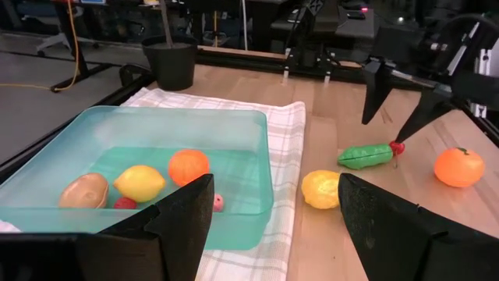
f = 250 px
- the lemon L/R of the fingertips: left
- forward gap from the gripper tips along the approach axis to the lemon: 154 millimetres
